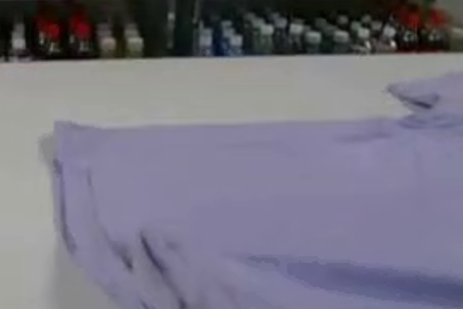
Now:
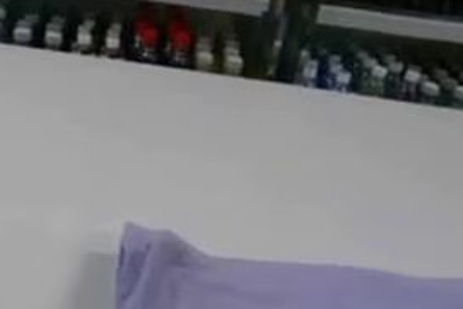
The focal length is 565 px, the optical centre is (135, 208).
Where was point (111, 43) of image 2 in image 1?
[17, 44]
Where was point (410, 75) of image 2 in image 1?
[294, 28]
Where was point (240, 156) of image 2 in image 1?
[145, 125]
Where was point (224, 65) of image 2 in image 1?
[126, 47]
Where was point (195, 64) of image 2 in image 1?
[100, 50]
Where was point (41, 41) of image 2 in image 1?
out of view
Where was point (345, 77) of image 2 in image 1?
[238, 40]
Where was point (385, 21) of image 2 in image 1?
out of view
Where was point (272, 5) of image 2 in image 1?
out of view
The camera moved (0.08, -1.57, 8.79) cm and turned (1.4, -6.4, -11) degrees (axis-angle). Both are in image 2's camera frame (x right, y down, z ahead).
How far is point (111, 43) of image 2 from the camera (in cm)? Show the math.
Same point in image 1: (17, 44)
Lens distortion: small
Corrected for the turn = (17, 44) rotated by (-1.4, 6.4, 11) degrees = (113, 48)
Disparity in y = 48 - 43 = 5 px, too small to triangulate
Estimated depth ≈ 132.5 cm
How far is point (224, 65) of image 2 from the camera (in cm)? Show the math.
Same point in image 1: (126, 47)
Lens distortion: small
Corrected for the turn = (126, 47) rotated by (-1.4, 6.4, 11) degrees = (218, 68)
Disparity in x = 218 - 224 = -6 px, too small to triangulate
Estimated depth ≈ 136.5 cm
